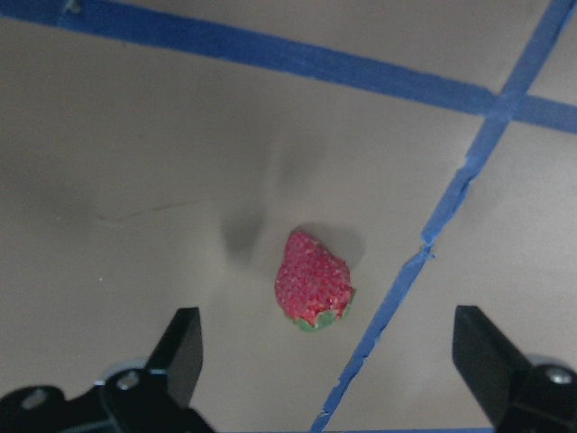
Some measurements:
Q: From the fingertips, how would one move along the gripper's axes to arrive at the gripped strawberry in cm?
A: left by 0.5 centimetres, up by 1.3 centimetres, back by 0.3 centimetres
